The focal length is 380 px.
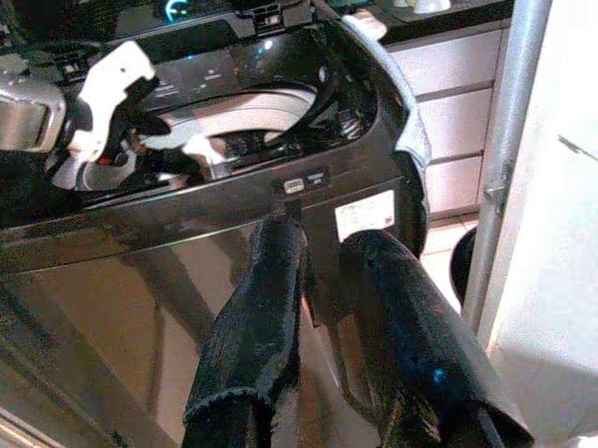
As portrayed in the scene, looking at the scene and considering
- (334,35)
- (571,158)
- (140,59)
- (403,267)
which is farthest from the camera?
(334,35)

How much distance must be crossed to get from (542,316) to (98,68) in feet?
1.490

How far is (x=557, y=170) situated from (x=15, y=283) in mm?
534

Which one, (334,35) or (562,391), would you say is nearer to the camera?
(562,391)

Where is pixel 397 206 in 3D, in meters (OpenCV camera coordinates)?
(0.106, -0.015, 0.402)

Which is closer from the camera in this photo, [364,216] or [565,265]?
[565,265]

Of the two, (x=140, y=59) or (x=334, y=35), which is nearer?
(x=140, y=59)

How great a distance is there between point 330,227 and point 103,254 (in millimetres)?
239

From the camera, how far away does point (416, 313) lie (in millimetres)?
64

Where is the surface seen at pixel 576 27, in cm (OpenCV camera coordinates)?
(16.9, -11.7, 22.6)

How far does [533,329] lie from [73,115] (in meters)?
0.462

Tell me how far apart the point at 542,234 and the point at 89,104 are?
1.330ft

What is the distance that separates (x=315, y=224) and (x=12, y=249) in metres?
0.316

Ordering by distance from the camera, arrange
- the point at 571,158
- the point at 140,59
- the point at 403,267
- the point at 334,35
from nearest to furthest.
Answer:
the point at 403,267 → the point at 571,158 → the point at 140,59 → the point at 334,35

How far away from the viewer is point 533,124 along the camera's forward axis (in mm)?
274

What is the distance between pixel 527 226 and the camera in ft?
1.063

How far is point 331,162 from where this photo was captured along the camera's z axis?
14.96 inches

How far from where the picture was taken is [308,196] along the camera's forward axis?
0.382 meters

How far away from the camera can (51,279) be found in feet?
1.343

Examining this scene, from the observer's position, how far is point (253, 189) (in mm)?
372

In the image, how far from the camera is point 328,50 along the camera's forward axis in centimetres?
62.8

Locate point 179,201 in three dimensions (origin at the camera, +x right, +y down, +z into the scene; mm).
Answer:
(-116, -19, 370)

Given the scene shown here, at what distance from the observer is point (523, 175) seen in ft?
0.982
